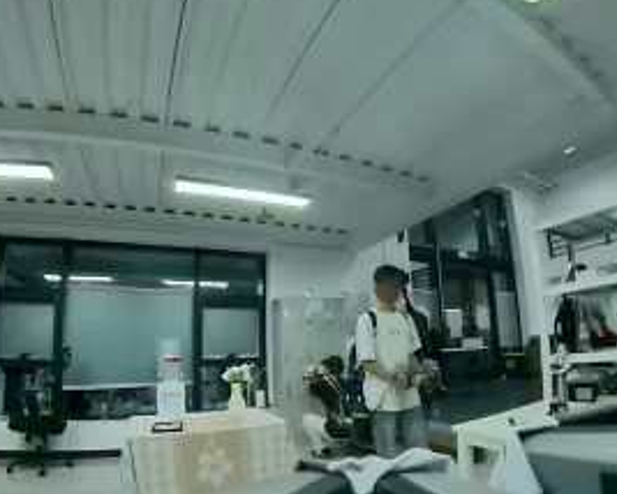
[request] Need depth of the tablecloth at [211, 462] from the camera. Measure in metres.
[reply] I'd say 1.451m.
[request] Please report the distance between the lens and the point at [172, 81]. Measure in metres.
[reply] That's 2.197m.
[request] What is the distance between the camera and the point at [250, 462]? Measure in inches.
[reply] Its depth is about 59.9in.
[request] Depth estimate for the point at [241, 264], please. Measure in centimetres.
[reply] Around 477.7cm.
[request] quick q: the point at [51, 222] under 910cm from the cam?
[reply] Yes
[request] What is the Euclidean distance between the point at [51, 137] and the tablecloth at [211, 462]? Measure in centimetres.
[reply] roughly 248.1cm
